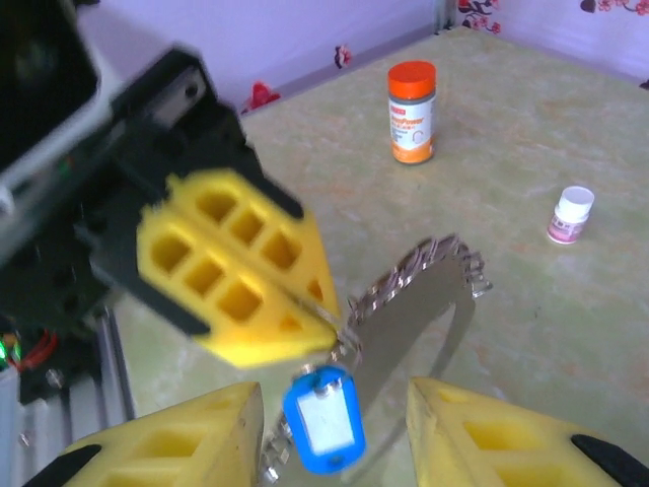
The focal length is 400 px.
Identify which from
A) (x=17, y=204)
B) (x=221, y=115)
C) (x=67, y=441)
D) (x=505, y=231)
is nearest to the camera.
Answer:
(x=17, y=204)

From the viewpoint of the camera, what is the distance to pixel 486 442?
72 millimetres

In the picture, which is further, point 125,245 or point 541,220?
point 541,220

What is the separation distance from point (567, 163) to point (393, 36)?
1.589ft

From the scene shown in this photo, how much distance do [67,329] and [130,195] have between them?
0.056 metres

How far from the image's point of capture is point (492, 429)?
0.072m

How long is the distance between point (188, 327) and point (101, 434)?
38 mm

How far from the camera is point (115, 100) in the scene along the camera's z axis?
128 millimetres

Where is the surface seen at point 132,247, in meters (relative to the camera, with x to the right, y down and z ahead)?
(-0.053, 0.001, 0.108)

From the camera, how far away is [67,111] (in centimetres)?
10.1

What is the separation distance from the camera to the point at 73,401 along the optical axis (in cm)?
35.1

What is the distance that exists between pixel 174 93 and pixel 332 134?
442 mm

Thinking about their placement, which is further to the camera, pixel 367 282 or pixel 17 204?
pixel 367 282

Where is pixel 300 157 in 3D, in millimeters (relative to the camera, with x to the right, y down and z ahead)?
(-36, -118, 538)

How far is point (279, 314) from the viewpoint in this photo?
0.363ft

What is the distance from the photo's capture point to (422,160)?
1.584 feet

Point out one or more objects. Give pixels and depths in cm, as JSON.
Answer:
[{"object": "blue key", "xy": [325, 424], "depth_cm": 12.0}]

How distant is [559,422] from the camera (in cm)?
6.9
